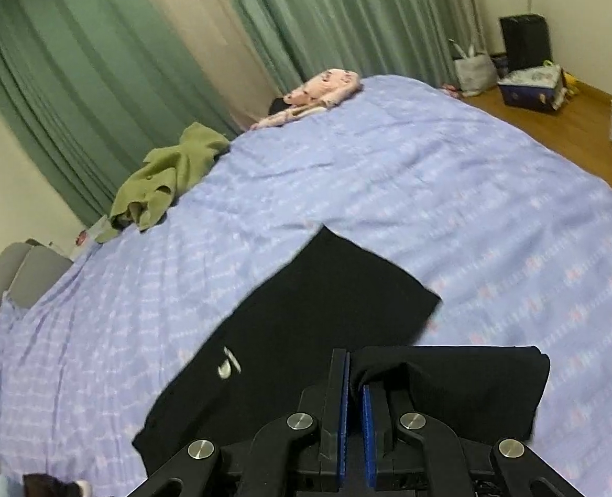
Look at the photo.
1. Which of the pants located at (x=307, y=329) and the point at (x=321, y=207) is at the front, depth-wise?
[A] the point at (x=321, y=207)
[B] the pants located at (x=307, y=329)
[B] the pants located at (x=307, y=329)
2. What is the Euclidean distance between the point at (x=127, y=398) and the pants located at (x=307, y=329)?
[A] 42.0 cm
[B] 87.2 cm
[A] 42.0 cm
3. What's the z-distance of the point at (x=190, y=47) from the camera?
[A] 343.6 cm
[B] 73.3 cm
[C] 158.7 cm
[C] 158.7 cm
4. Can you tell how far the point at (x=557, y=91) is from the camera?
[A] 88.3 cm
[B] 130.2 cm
[B] 130.2 cm
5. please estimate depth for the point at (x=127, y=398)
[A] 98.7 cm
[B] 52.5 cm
[B] 52.5 cm
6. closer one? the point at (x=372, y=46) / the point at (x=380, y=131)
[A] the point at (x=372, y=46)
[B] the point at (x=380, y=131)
[B] the point at (x=380, y=131)
